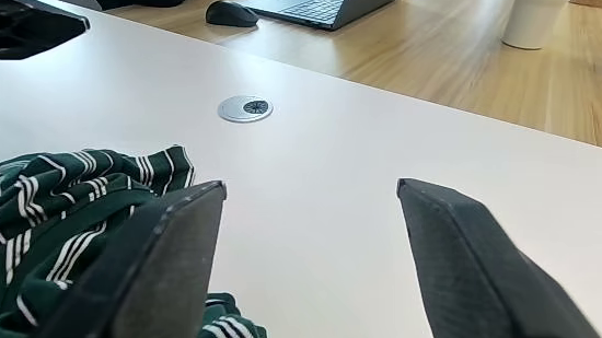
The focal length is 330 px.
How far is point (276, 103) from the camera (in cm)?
38.7
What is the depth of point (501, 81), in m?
0.46
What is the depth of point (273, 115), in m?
0.37
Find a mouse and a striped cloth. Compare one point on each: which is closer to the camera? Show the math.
Mouse: pixel (231, 12), depth ≈ 61.2 cm
Striped cloth: pixel (59, 201), depth ≈ 21.2 cm
Comparison: 21.2 < 61.2
Closer: striped cloth
